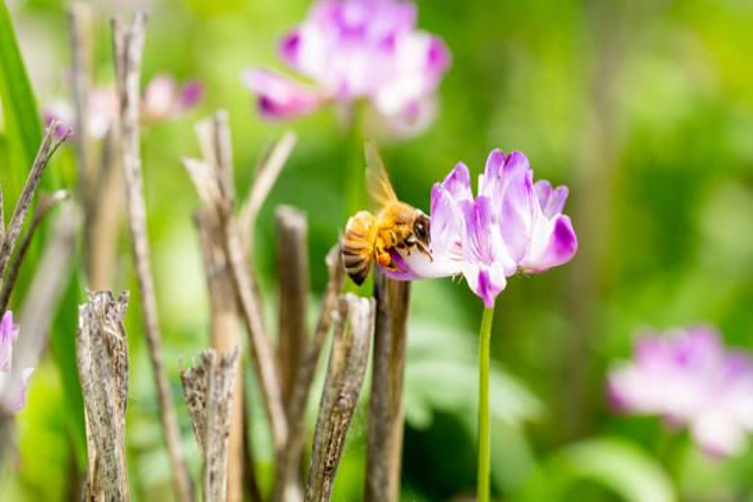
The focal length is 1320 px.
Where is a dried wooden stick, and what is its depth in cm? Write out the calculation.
Location: (244, 287)
Opposite edges: (208, 162), (283, 446)
Apparent size = √((283 - 208)² + (446 - 162)²) = 294 px
Real size ≈ 3.1 cm
Distance = focal length × real size / apparent size = 1320 × 3.1 / 294 = 13.9 cm
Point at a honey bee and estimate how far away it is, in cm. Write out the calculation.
Location: (382, 226)
Opposite edges: (360, 285), (375, 147)
Apparent size = √((375 - 360)² + (285 - 147)²) = 139 px
Real size ≈ 1.4 cm
Distance = focal length × real size / apparent size = 1320 × 1.4 / 139 = 13.3 cm
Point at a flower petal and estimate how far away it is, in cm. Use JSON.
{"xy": [518, 214], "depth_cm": 11.6}
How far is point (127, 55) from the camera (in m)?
0.132
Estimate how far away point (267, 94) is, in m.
0.199
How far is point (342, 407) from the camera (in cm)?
11.2
